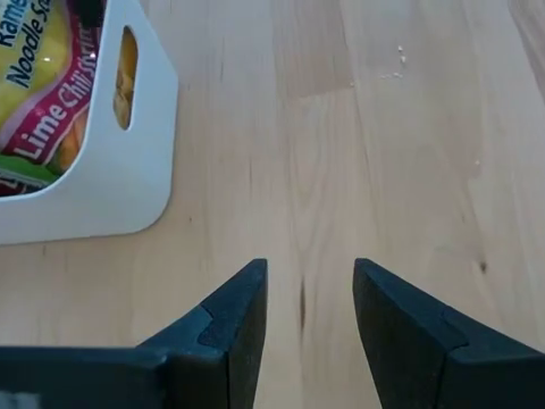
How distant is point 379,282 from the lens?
8.8cm

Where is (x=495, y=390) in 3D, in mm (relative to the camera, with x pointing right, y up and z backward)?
(29, -24, -47)

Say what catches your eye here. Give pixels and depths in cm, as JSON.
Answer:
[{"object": "white tray", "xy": [89, 194], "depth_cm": 16.3}]

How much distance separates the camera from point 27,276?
9.21 inches

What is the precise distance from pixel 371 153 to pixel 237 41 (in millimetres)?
127

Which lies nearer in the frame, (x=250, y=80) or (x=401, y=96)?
(x=401, y=96)

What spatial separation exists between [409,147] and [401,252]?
60 mm

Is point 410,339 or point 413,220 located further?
point 413,220

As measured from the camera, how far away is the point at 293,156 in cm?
21.9

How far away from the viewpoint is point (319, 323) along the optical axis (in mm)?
185

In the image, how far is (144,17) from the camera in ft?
0.701

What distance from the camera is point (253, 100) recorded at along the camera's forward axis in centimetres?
23.8

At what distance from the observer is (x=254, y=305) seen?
0.261 ft

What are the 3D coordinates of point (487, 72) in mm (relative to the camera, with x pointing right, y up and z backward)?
(122, 75, -207)

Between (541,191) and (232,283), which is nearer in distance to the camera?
(232,283)

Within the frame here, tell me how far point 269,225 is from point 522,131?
0.144 metres

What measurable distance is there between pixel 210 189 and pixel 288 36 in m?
0.117

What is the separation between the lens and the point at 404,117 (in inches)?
8.28
